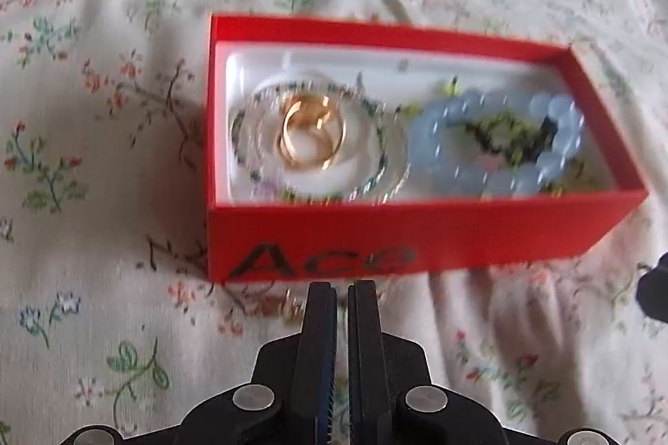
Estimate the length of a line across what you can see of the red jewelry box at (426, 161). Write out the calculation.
Physical size ≈ 10.7 cm
Opposite edges: (426, 29), (426, 271)
Size in the image = 271 − 29 = 242 px
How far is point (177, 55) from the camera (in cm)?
24.8
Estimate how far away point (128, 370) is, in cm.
15.3
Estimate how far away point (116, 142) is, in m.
0.21
